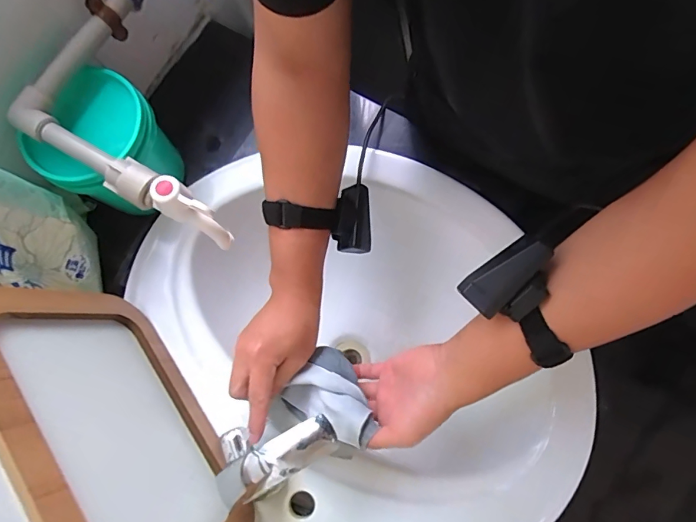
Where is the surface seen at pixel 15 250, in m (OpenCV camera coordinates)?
(-0.319, -0.009, 0.441)

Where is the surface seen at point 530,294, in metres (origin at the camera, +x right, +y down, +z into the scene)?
(0.136, 0.025, 0.326)

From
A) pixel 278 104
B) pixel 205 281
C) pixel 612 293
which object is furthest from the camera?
pixel 205 281

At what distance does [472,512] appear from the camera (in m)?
0.443

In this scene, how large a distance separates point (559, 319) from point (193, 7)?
1.969 ft

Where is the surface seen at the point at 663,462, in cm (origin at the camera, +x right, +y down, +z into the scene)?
(33.8, 21.6, 45.4)

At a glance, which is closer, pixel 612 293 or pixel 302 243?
pixel 612 293

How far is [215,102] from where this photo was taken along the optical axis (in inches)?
24.28

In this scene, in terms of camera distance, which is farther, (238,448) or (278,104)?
(238,448)

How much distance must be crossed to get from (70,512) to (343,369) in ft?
0.816

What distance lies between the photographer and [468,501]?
0.449m

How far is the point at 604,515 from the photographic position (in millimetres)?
439

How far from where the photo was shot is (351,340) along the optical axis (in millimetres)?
647

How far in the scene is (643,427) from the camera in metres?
0.463

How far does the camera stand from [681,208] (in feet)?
0.895

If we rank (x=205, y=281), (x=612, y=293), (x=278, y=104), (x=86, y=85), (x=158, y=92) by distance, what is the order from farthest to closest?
(x=158, y=92), (x=205, y=281), (x=86, y=85), (x=278, y=104), (x=612, y=293)

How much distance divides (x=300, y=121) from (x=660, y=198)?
0.922 feet

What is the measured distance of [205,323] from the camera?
549 mm

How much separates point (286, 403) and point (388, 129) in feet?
1.175

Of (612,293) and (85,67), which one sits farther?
(85,67)

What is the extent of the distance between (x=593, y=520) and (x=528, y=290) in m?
0.295

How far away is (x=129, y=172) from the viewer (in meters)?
0.429

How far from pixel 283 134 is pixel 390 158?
182mm
